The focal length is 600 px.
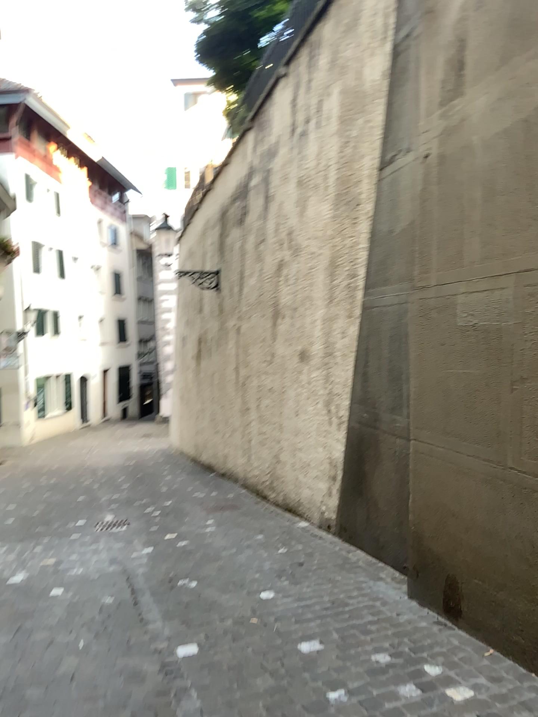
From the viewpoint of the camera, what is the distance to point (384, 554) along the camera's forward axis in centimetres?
416

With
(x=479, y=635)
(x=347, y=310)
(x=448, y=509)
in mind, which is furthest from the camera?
(x=347, y=310)

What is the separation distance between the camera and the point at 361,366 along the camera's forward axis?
14.9 ft

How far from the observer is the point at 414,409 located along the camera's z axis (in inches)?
135

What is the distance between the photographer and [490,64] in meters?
2.79

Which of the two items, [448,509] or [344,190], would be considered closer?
[448,509]

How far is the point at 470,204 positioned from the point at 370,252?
4.86 feet

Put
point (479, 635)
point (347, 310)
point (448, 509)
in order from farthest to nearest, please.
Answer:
1. point (347, 310)
2. point (448, 509)
3. point (479, 635)

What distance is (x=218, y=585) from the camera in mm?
4188

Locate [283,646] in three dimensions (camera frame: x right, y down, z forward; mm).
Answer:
(79, 1542, 3098)

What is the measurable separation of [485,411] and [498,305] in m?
0.52

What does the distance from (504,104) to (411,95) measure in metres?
0.99

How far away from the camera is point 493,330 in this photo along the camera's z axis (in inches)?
109

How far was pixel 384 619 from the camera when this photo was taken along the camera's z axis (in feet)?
11.0

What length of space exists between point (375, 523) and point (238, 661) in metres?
1.64

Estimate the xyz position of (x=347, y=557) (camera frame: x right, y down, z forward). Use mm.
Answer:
(613, 1592, 4586)

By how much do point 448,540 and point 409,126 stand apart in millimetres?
2418

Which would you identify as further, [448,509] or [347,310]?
[347,310]

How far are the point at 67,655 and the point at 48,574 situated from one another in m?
1.69

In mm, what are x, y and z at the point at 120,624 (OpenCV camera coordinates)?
(-894, 1662, 3613)

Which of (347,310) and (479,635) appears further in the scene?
(347,310)

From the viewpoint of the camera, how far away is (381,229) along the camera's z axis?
4.15 meters

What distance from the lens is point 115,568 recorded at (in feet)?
15.7
